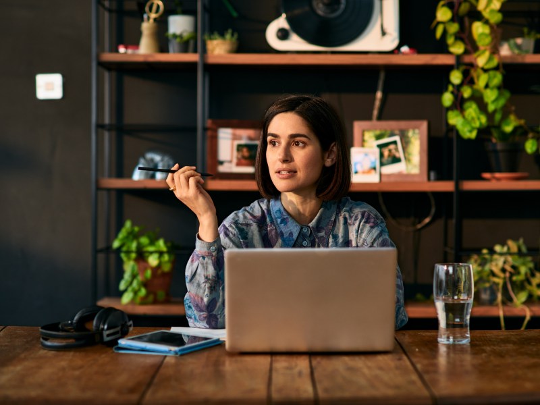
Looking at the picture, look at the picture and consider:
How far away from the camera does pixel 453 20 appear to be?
315 cm

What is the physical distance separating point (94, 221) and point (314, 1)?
141cm

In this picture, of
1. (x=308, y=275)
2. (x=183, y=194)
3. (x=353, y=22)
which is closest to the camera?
(x=308, y=275)

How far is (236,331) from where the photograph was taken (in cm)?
122

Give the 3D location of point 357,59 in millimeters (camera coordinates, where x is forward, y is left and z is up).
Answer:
(2965, -388, 636)

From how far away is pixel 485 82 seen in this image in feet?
9.67

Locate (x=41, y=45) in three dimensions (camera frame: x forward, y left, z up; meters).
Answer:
(3.32, 1.14, 0.78)

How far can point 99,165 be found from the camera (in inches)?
131

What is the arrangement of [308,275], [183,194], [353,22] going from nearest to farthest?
[308,275] < [183,194] < [353,22]

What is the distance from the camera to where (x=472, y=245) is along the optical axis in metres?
3.29

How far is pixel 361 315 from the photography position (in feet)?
3.97

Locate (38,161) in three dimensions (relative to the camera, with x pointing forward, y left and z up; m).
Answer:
(3.34, 1.15, 0.20)

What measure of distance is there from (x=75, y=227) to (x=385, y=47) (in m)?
1.73

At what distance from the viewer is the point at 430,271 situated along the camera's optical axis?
10.8 feet

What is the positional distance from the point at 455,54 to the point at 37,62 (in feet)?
6.60

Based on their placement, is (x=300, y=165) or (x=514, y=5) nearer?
(x=300, y=165)

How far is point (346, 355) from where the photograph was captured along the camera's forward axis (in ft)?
4.04

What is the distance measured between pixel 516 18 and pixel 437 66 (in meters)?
0.54

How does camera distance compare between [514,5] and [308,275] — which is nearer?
[308,275]

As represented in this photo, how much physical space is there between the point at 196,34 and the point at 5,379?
223cm

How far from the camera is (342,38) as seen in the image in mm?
3037

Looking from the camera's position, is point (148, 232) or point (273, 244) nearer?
point (273, 244)
